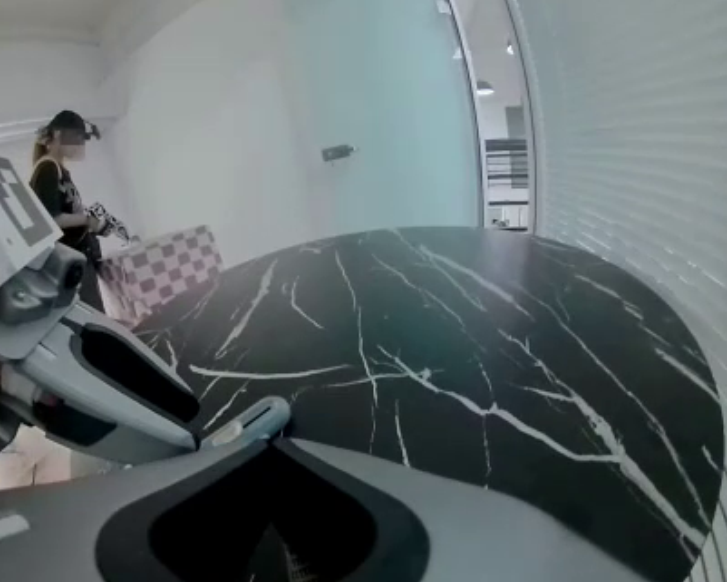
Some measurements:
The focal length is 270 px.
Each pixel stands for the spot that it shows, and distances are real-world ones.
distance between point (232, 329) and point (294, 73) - 1850 mm
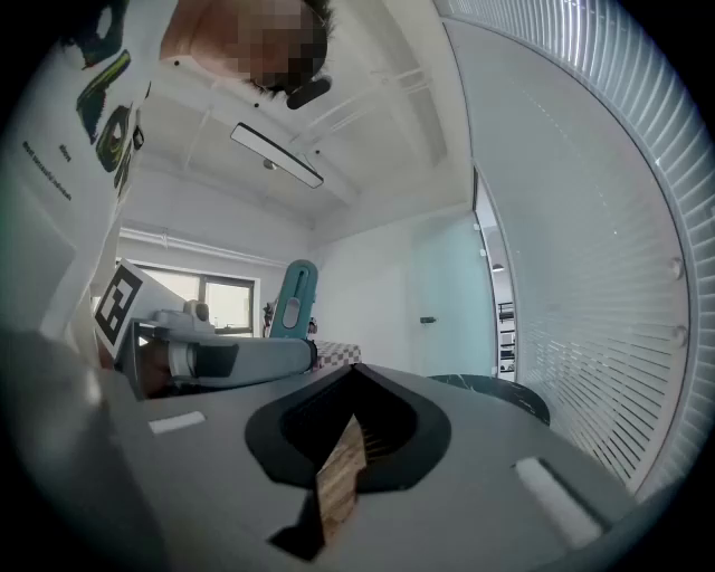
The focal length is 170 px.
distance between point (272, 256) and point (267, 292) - 712 mm
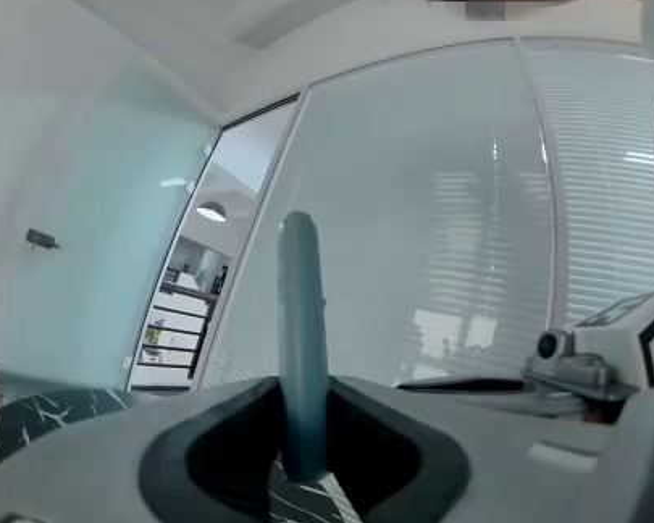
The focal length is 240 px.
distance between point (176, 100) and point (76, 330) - 1778 mm
